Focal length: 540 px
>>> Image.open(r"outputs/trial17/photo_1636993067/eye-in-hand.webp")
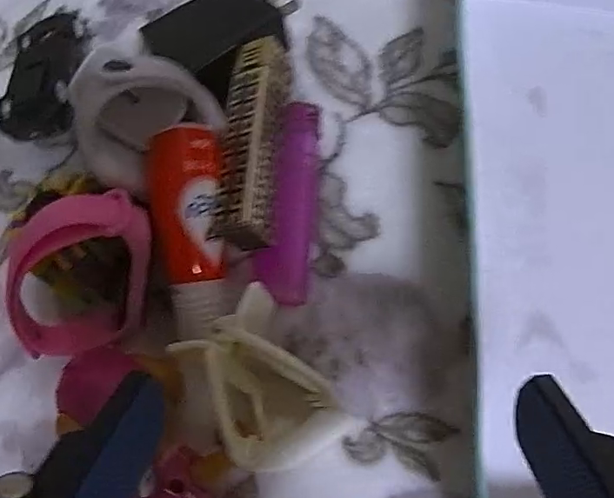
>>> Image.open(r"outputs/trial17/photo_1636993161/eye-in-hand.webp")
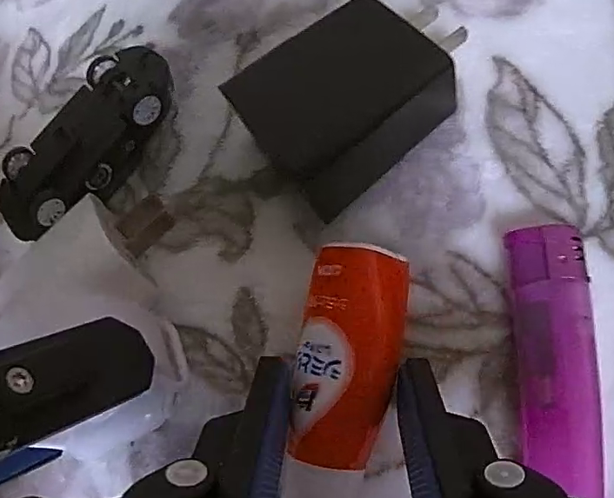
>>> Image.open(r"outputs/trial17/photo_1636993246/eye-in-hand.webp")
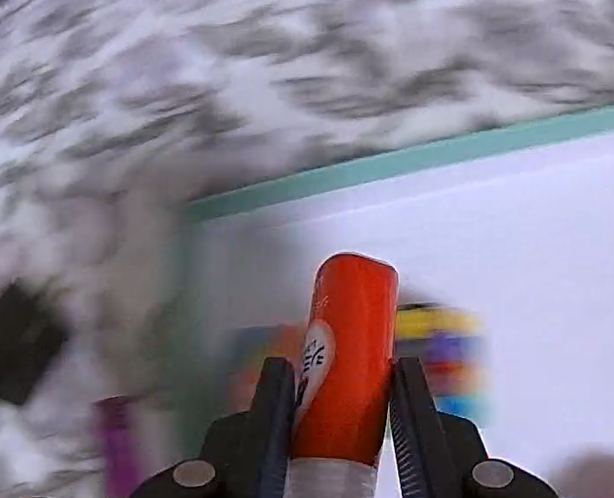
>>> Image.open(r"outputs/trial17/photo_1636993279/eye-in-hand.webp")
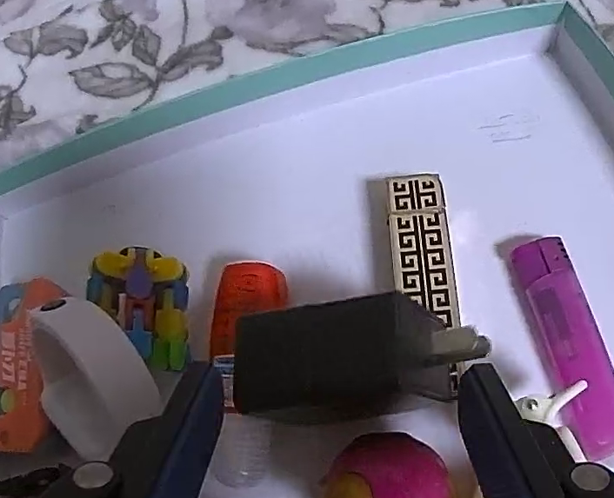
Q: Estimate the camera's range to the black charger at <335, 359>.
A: 11.6 centimetres
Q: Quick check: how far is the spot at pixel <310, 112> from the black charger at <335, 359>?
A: 13.8 centimetres
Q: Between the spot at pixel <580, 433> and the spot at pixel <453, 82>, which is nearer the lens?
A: the spot at pixel <580, 433>
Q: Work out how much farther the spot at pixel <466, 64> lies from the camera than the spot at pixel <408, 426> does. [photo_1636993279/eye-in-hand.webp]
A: 5.1 centimetres
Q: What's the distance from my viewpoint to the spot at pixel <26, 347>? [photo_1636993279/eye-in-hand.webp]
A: 18.1 centimetres
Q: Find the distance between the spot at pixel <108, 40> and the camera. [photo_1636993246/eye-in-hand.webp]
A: 33.3 centimetres
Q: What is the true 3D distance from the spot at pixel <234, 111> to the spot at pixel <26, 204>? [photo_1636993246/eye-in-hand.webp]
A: 14.0 centimetres
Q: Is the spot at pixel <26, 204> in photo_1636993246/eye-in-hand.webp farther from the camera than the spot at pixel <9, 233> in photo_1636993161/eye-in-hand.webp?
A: yes
